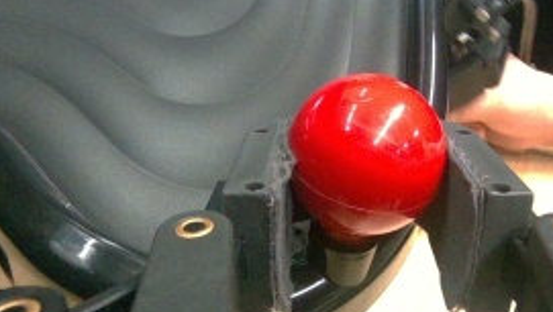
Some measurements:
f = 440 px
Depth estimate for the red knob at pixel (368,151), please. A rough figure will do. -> 8 cm
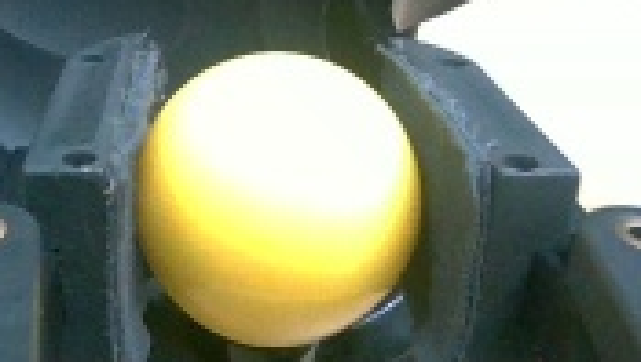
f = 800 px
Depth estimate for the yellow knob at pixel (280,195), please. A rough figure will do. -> 8 cm
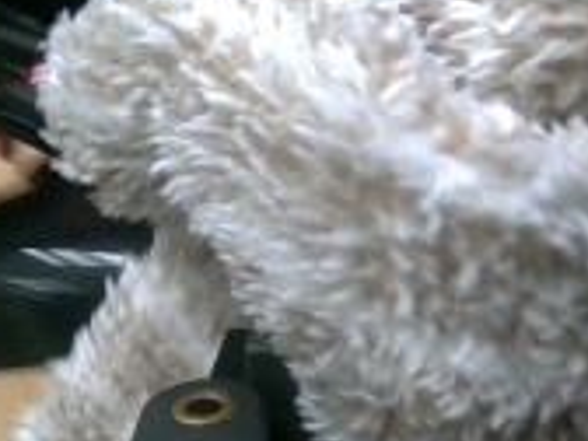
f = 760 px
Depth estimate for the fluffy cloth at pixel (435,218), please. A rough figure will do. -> 6 cm
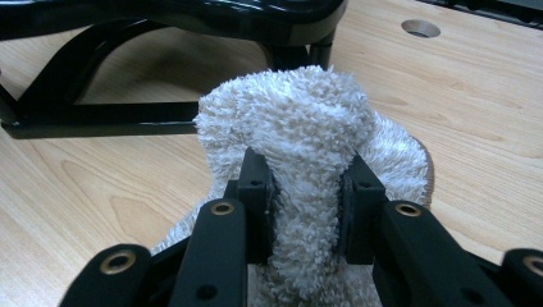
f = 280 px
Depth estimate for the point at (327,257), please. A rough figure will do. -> 9 cm
